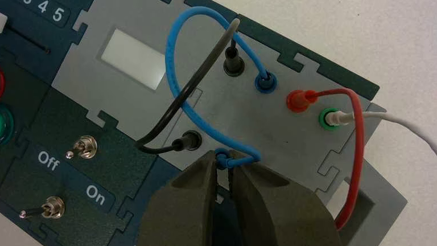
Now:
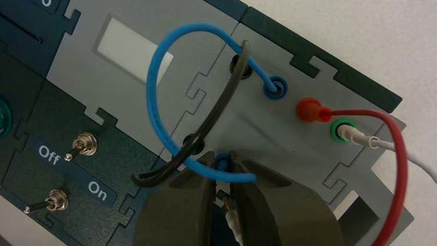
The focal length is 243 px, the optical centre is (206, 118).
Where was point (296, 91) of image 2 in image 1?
[285, 86]
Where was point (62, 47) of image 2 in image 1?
[69, 56]
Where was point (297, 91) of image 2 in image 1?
[286, 86]
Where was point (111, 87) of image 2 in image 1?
[113, 90]
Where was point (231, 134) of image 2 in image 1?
[227, 129]
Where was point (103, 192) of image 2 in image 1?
[101, 196]
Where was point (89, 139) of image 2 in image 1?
[90, 141]
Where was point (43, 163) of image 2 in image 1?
[42, 169]
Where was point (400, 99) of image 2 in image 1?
[378, 87]
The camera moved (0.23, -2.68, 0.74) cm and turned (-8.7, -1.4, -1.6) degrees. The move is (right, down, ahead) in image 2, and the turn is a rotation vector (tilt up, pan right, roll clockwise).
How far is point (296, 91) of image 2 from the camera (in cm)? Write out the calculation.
Same point in image 1: (285, 86)
Lens distortion: small
Without the rotation = (285, 86) rotated by (8.7, 1.4, 1.6) degrees = (296, 49)
Shift in y = 49 - 91 = -42 px
Pixels from centre = 49 - 118 = -69 px
Depth = (focal length * move down - pixels from centre * move ahead) / shift = (243 * (-2.68) - (-69) * 0.74) / (-42) = (-651.24 - (-51.06)) / (-42) = -600.18 / (-42) = 14.3 cm
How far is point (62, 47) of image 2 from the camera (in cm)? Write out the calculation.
Same point in image 1: (69, 56)
Lens distortion: small
Without the rotation = (69, 56) rotated by (8.7, 1.4, 1.6) degrees = (72, 12)
Shift in y = 12 - 47 = -35 px
Pixels from centre = 12 - 118 = -106 px
Depth = (focal length * move down - pixels from centre * move ahead) / shift = (243 * (-2.68) - (-106) * 0.74) / (-35) = (-651.24 - (-78.44)) / (-35) = -572.8 / (-35) = 16.4 cm
